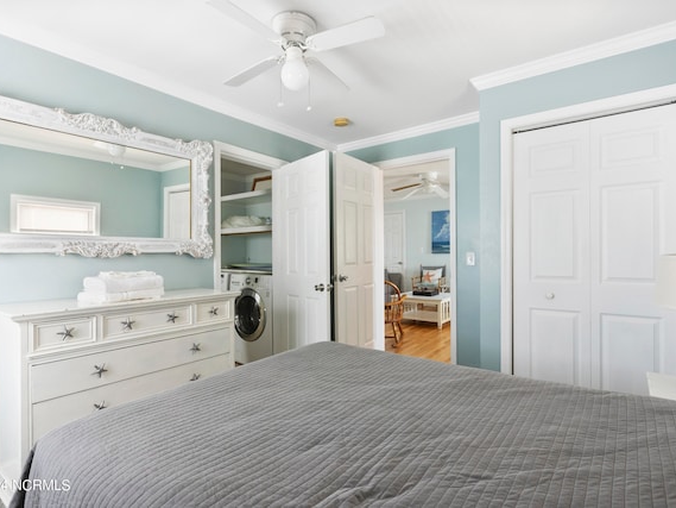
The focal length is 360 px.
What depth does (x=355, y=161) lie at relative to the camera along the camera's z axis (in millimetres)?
3429

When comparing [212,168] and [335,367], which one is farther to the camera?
[212,168]

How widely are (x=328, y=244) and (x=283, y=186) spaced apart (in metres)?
0.81

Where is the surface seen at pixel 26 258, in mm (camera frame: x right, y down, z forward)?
(-1704, 26, 1988)

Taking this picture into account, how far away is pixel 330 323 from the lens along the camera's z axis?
3201mm

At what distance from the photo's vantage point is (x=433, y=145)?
11.5ft

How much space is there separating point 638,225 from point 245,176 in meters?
4.27

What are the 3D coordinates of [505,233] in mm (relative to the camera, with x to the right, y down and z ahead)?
(1196, -144, 2509)

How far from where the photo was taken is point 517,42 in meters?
2.12

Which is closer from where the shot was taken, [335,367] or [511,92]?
[335,367]

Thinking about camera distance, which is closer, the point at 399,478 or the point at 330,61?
the point at 399,478

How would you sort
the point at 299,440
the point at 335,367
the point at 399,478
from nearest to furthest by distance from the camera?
1. the point at 399,478
2. the point at 299,440
3. the point at 335,367

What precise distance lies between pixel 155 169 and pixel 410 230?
624cm

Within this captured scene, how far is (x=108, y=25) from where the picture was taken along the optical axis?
1986mm

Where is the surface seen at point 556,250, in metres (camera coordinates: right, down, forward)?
(1.47, -0.02, 2.36)

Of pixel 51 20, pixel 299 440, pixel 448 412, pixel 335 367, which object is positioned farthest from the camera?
pixel 51 20

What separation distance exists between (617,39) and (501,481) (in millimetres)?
2589

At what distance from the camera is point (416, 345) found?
183 inches

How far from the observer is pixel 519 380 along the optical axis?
134 cm

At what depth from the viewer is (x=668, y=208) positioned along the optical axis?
201cm

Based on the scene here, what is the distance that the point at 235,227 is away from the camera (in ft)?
13.7

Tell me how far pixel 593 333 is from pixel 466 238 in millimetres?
1318

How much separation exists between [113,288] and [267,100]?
1.84 meters
